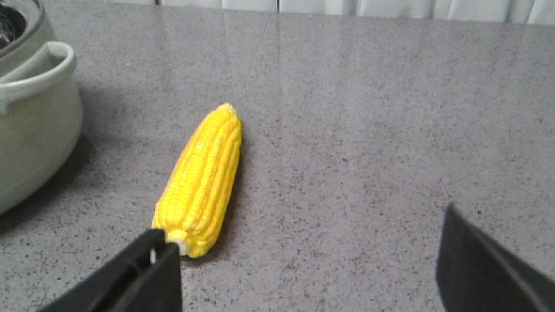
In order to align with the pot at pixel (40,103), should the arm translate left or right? Left.
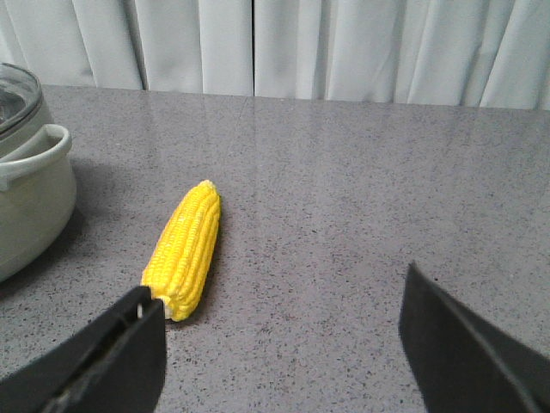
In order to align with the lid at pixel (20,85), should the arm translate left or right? Left.
